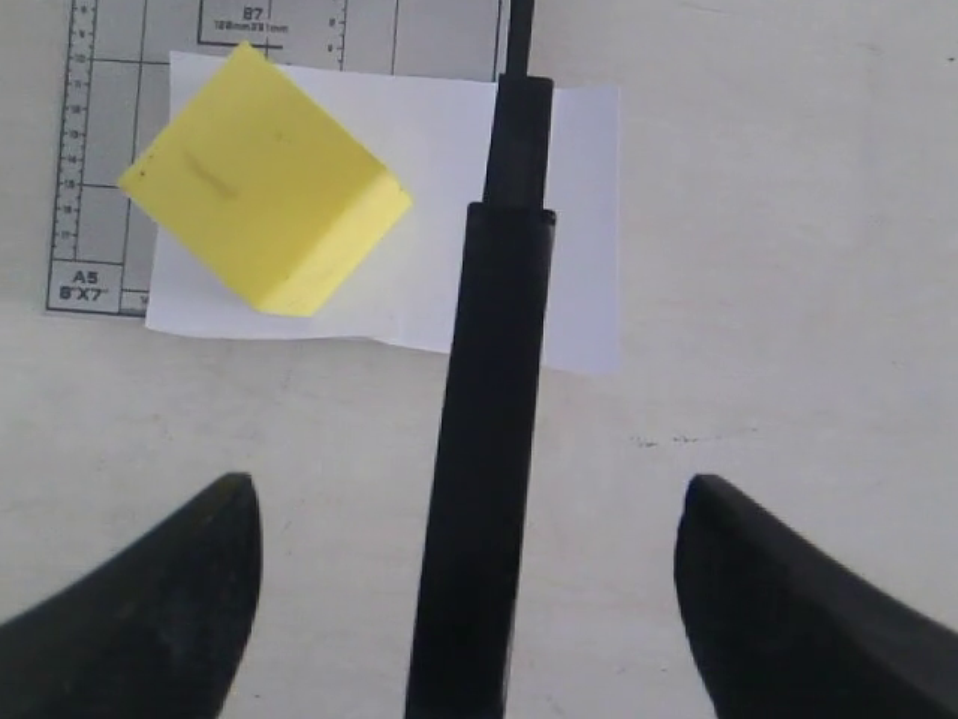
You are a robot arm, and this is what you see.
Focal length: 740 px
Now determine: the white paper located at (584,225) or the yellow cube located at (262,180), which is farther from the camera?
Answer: The white paper.
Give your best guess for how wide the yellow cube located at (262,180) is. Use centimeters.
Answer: 7.7 cm.
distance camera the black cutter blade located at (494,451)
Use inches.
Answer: 5.6 in.
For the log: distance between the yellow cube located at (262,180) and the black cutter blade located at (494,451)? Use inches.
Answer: 5.0 in.
